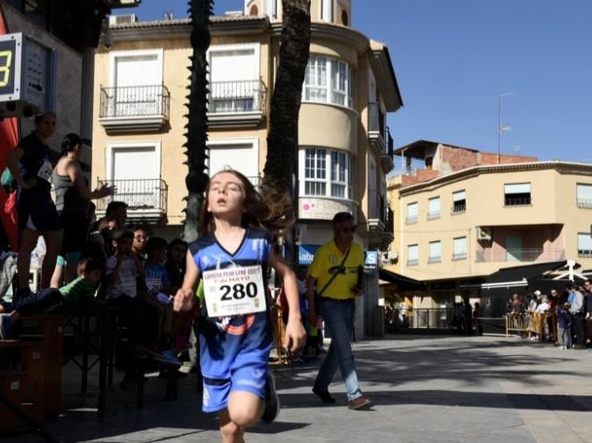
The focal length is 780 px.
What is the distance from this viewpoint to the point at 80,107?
17.0 m

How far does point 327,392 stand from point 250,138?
23.1 m

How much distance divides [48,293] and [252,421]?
139 inches

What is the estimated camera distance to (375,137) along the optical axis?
3272 cm

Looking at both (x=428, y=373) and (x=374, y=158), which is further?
(x=374, y=158)

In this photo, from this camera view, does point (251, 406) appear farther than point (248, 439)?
No

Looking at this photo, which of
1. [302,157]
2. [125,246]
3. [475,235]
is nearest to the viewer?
[125,246]

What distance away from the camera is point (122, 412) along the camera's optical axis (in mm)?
7091

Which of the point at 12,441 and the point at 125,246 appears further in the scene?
the point at 125,246

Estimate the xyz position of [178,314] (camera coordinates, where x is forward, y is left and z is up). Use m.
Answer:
(3.95, 0.60, -0.47)

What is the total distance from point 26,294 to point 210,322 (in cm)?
407

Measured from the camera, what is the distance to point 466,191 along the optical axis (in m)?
55.0

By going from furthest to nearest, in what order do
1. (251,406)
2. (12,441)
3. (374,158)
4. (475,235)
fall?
1. (475,235)
2. (374,158)
3. (12,441)
4. (251,406)

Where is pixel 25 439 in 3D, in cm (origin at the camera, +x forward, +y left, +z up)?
(567, 199, -161)

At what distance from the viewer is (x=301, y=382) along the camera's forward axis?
407 inches

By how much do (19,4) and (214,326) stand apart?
42.3 feet

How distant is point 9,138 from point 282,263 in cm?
623

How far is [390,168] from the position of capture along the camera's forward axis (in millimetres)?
40130

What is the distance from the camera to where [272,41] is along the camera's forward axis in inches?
1215

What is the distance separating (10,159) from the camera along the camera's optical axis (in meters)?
6.51

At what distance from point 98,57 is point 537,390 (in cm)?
2637

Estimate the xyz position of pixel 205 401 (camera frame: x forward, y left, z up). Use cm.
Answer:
(373, 44, -87)

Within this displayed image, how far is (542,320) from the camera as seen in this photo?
2706 centimetres
